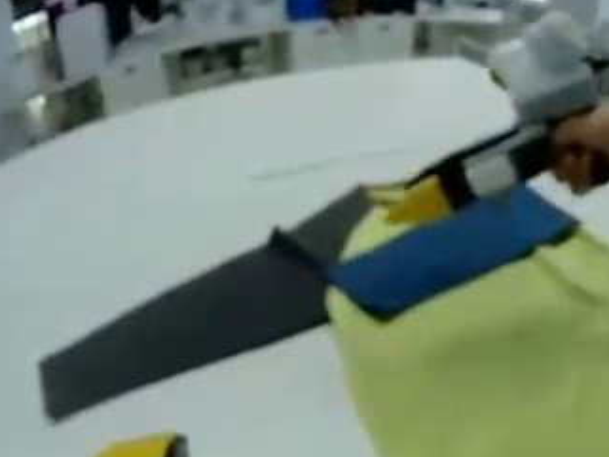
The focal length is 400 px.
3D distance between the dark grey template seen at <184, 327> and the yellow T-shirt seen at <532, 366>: 32.2 centimeters
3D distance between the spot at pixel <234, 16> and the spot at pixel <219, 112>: 167.9 centimeters
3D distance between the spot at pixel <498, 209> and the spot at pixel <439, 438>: 31.6 centimeters
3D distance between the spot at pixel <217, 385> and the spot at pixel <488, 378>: 22.6 centimeters
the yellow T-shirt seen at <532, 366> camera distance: 27.9 centimeters
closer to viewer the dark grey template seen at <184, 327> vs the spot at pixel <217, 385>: The spot at pixel <217, 385>
